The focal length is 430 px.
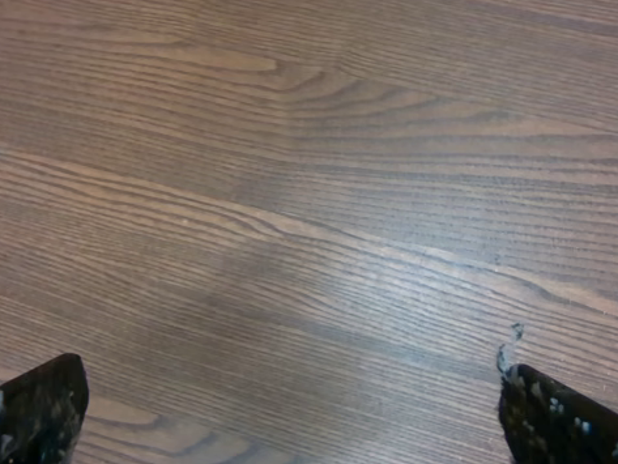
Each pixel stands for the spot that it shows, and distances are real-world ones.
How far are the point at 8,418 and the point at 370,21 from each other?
36.2 cm

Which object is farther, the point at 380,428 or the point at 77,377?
the point at 380,428

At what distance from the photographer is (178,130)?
337 mm

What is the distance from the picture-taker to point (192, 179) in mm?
329

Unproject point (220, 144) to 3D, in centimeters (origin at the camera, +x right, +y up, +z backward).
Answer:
(-7.0, 6.9, -33.4)

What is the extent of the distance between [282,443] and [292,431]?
1.0 cm

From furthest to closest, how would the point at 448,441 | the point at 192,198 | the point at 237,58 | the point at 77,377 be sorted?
the point at 237,58 → the point at 192,198 → the point at 448,441 → the point at 77,377

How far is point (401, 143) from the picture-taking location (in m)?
0.330

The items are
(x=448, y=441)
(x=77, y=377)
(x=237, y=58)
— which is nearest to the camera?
(x=77, y=377)

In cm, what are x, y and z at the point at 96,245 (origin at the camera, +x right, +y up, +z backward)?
(-16.4, -1.0, -32.2)

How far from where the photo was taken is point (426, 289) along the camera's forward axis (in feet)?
1.014

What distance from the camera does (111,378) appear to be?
304 millimetres

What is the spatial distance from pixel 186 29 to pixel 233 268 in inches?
8.14

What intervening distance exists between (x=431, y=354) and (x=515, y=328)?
62 mm

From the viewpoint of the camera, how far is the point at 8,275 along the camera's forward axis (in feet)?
1.051

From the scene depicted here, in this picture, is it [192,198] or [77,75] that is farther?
[77,75]

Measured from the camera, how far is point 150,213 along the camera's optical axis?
1.067 feet

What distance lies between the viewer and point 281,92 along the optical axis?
34.0 centimetres

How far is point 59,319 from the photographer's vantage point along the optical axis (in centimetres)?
31.3

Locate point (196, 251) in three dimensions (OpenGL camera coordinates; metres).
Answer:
(-0.085, -0.015, -0.319)

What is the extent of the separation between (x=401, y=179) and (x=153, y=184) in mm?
192
